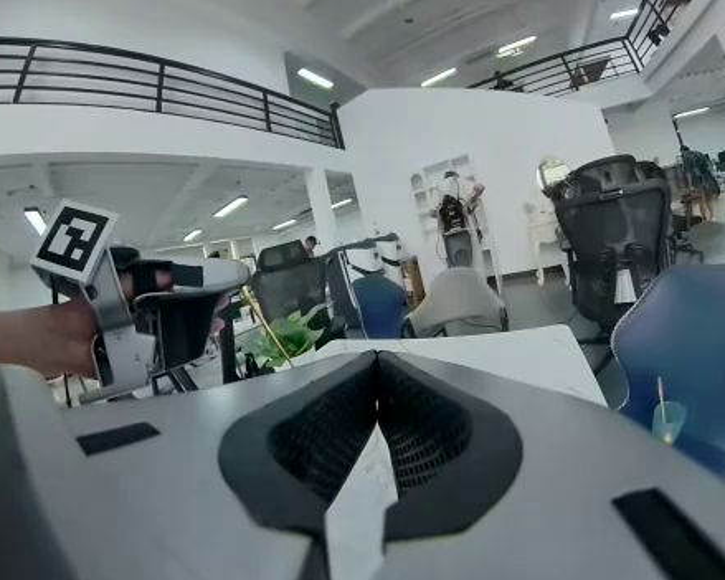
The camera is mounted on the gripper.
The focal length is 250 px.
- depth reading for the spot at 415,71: 5.25 meters
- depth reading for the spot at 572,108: 1.95 meters
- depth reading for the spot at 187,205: 3.79 meters
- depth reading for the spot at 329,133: 3.95 meters
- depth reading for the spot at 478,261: 2.46 meters
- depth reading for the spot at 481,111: 2.55 meters
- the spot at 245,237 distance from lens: 7.03 meters
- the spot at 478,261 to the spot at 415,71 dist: 6.48 meters
